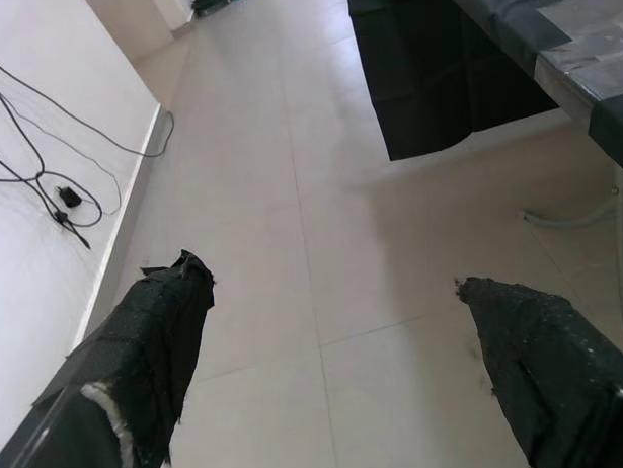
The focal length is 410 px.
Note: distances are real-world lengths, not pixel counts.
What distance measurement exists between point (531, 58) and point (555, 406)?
26.8 centimetres

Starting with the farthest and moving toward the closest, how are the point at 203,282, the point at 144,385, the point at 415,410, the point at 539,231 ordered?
the point at 539,231 → the point at 415,410 → the point at 203,282 → the point at 144,385

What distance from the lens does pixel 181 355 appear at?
0.079m

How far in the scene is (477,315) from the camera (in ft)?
0.316

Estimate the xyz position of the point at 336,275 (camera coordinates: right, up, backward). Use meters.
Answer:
(0.063, -0.103, -1.030)

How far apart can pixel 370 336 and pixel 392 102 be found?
0.544 metres

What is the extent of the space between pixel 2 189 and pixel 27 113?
0.283 meters

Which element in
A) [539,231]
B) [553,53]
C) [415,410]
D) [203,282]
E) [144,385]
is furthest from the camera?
[539,231]

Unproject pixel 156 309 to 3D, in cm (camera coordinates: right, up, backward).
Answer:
(-2.7, -1.3, -7.3)

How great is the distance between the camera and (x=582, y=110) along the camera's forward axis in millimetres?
223

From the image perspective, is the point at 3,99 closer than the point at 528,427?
No

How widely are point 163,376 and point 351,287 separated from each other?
0.934 metres

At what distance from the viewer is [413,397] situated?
799 millimetres

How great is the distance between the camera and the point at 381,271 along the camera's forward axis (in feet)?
3.249

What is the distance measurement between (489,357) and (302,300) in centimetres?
93.7

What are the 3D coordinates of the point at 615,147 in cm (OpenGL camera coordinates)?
(15.0, 4.3, -20.1)

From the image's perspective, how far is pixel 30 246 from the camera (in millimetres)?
1051

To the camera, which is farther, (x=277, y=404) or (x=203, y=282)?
(x=277, y=404)

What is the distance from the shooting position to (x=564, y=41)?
0.246 metres

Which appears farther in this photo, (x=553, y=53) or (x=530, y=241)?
(x=530, y=241)

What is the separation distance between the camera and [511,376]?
82mm

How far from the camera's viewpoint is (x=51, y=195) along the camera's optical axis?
1.168 m

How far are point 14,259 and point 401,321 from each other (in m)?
0.926
